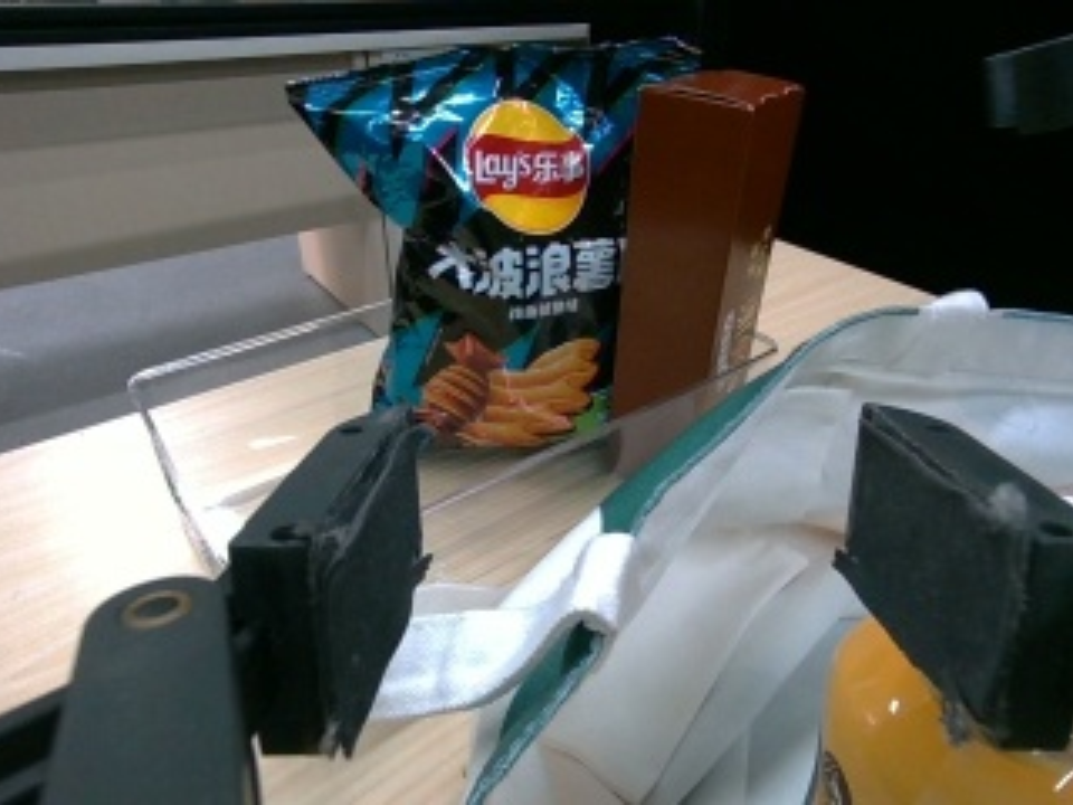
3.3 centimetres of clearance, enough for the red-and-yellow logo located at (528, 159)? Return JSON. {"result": false}
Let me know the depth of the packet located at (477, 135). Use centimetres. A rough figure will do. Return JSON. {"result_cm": 29}
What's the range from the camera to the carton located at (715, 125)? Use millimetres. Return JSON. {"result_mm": 266}
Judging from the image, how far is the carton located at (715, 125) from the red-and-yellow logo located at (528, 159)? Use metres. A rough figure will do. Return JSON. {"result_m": 0.08}
